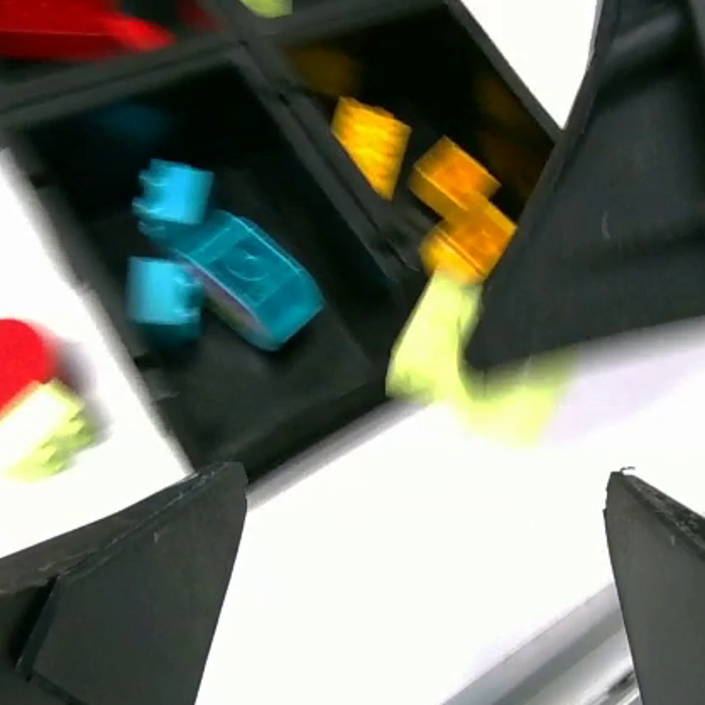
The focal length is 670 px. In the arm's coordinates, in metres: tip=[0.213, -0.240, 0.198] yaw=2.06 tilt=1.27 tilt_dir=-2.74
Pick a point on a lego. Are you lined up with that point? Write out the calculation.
Lego: pixel (164, 295)
Spot straight below the gripper: (328, 582)
Error right in the picture ≈ -0.089 m
Error up in the picture ≈ 0.121 m
Picture right, in the arm's axes = (cos(yaw), sin(yaw)) = (cos(2.06), sin(2.06)) = (-0.470, 0.883)
Picture up, in the arm's axes = (-sin(yaw), cos(yaw)) = (-0.883, -0.470)
Move = error right * picture right + error up * picture up = -0.089 * (-0.470, 0.883) + 0.121 * (-0.883, -0.470) = (-0.065, -0.135) m
New position = tip + move = (0.213, -0.240) + (-0.065, -0.135) = (0.148, -0.375) m
Length of the move = sqrt((-0.065)^2 + (-0.135)^2) = 0.150 m
Lined up (within 0.02 m)? 0.150 >= 0.02, so no
